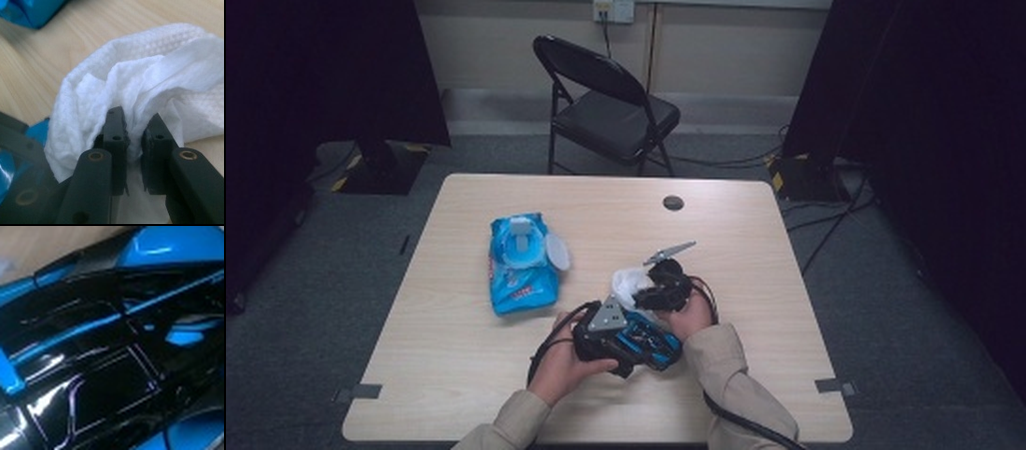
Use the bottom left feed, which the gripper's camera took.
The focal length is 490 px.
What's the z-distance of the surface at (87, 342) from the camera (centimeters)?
10.2 cm.
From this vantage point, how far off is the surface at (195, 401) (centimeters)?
10.6 cm.
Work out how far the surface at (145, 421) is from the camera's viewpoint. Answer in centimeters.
10.0 cm.
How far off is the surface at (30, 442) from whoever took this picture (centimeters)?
9.1 cm.
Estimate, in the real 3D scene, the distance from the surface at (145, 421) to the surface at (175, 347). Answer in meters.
0.019 m.
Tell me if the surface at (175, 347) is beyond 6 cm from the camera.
Yep.
